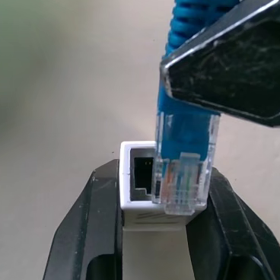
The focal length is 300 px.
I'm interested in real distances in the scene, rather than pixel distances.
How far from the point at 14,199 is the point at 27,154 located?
15mm

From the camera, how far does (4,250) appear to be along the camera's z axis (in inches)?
3.68

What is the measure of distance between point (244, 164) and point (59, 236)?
7.0 centimetres

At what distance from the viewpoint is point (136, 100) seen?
11.1cm

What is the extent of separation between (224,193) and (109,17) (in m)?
0.084

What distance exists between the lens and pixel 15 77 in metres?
0.108

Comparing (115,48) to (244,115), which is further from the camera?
(115,48)

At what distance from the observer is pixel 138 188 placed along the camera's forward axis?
0.075 meters

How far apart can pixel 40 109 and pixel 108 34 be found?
4.0cm

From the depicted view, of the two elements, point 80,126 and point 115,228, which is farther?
point 80,126

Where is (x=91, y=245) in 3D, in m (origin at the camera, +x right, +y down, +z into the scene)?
(-0.010, 0.022, 0.061)

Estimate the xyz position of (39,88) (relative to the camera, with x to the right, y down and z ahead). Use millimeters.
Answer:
(-37, -19, 108)

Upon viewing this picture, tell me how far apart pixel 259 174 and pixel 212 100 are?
61 mm

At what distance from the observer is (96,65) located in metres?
0.113

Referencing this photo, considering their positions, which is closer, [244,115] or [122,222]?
[244,115]

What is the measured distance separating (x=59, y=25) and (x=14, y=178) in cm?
6.1

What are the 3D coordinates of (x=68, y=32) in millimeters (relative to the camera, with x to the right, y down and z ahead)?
(-28, -42, 116)

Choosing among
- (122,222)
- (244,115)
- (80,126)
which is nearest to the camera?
(244,115)

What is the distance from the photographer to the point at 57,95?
0.108 meters

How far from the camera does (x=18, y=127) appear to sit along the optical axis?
0.103m

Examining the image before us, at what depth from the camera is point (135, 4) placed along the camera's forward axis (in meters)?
0.123

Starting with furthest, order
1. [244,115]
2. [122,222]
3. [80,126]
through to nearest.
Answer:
[80,126]
[122,222]
[244,115]

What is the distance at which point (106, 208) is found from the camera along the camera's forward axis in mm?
69
